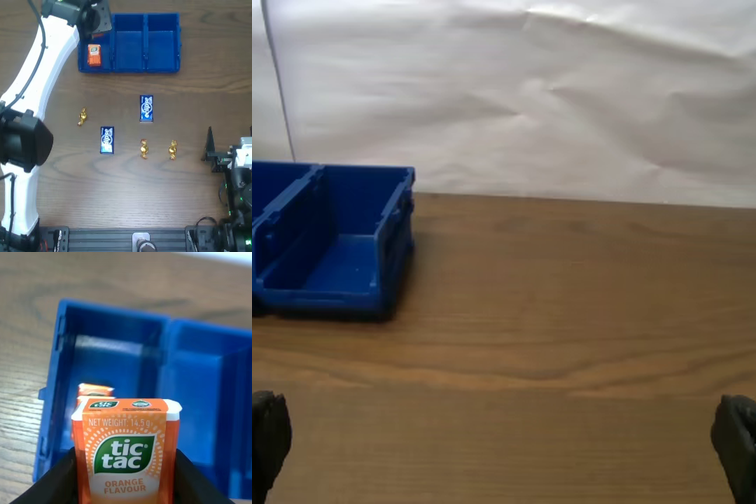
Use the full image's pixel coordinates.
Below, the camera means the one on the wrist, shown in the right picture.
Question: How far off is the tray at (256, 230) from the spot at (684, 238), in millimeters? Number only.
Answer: 426

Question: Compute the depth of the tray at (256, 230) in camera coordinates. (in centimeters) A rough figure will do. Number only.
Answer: 34

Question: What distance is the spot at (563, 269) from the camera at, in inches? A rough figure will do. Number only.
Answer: 18

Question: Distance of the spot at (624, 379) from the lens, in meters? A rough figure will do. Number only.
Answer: 0.33

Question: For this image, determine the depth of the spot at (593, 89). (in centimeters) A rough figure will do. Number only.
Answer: 54

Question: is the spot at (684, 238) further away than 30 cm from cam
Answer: Yes.

